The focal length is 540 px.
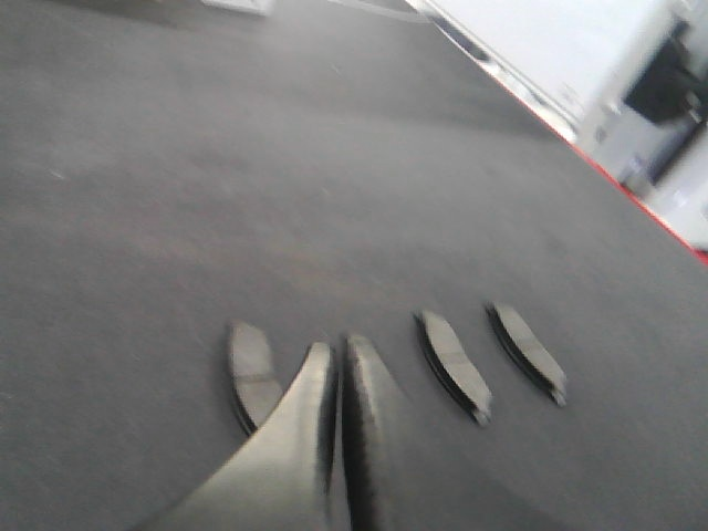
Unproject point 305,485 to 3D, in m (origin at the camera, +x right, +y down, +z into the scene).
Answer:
(-0.004, 0.031, 0.070)

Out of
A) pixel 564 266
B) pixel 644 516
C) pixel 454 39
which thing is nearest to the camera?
pixel 644 516

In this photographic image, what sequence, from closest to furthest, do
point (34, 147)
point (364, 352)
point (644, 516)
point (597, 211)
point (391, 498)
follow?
1. point (391, 498)
2. point (364, 352)
3. point (644, 516)
4. point (34, 147)
5. point (597, 211)

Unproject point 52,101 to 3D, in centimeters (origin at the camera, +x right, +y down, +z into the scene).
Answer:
(-31.5, -15.4, 60.3)

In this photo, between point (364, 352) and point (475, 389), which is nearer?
point (364, 352)

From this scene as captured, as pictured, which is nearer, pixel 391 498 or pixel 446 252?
pixel 391 498

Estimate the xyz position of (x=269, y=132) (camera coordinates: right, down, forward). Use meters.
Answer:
(-0.092, -0.143, 0.714)

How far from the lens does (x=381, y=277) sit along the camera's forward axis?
55.2cm

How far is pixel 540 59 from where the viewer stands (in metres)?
1.242

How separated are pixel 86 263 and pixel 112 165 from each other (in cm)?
14.6

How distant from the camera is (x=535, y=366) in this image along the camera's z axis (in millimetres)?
505

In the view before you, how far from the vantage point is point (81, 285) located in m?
0.421

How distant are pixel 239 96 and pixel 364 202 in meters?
0.257

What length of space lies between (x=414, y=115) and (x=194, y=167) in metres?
0.471

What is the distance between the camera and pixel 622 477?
456 mm

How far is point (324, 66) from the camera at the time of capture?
0.979 metres

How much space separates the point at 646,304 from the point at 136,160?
2.068 feet

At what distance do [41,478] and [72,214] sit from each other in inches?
9.40

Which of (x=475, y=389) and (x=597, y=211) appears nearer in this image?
(x=475, y=389)

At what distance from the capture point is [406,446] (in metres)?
0.081

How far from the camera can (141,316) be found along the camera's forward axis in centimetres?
41.7

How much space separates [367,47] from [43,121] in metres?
0.752

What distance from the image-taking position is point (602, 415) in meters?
0.506
